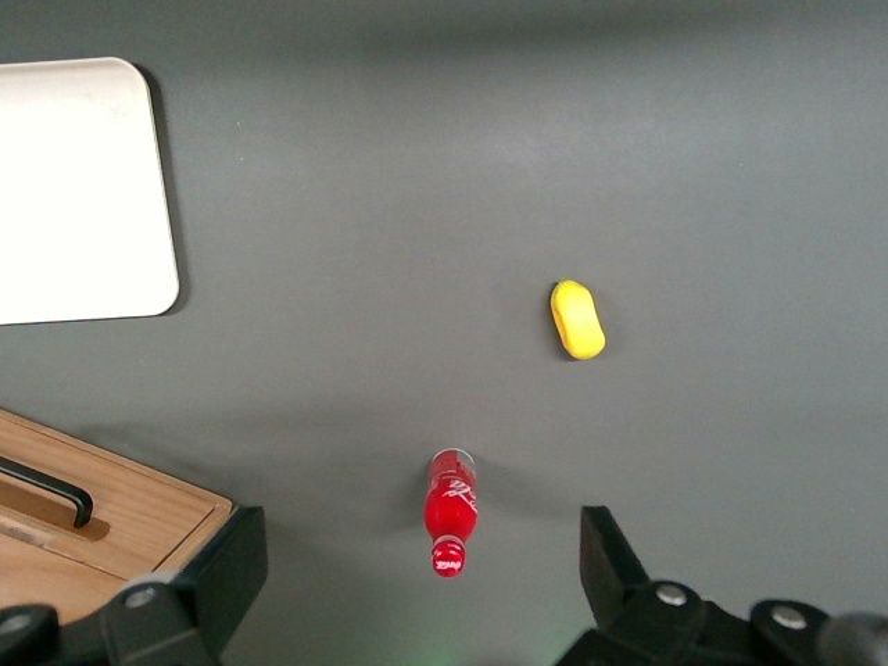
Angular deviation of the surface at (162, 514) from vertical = 2°
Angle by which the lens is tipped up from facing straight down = 10°
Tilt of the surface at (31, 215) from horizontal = 0°
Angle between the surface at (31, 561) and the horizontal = 61°
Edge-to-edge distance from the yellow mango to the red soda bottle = 163 millimetres
